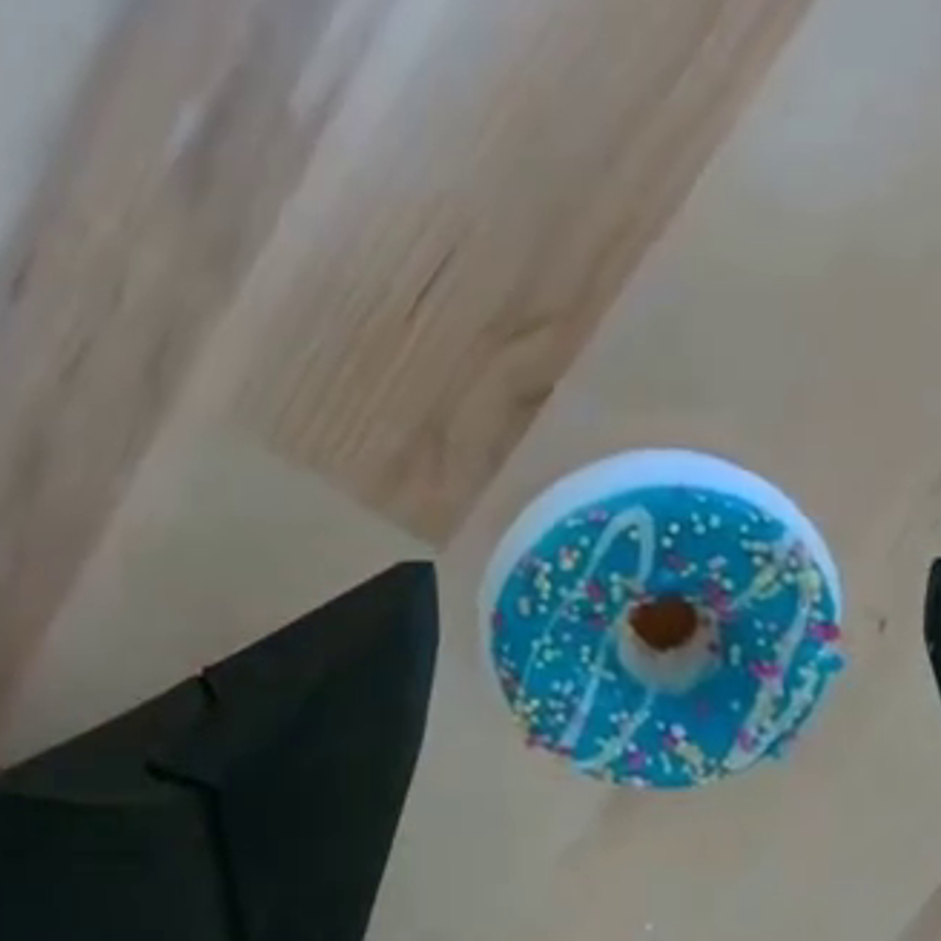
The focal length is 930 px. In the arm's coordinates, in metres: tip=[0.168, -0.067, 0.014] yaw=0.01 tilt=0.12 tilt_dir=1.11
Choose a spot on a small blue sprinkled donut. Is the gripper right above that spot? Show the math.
Small blue sprinkled donut: at (661, 598)
Going straight down, the gripper lands at: (683, 577)
Gap right in the image ≈ -0.002 m
Gap up in the image ≈ -0.004 m
Image right, in the arm's axes = (cos(yaw), sin(yaw)) = (cos(0.01), sin(0.01)) = (1.000, 0.010)
Image up, in the arm's axes = (-sin(yaw), cos(yaw)) = (-0.010, 1.000)
Move = gap right × image right + gap up × image up = -0.002 × (1.000, 0.010) + (-0.004) × (-0.010, 1.000) = (-0.002, -0.004) m
Goal = tip + move = (0.168, -0.067) + (-0.002, -0.004) = (0.166, -0.071) m
Distance to move = √((-0.002)² + (-0.004)²) = 0.004 m
Lined up (within 0.02 m)? 0.004 < 0.02, so yes
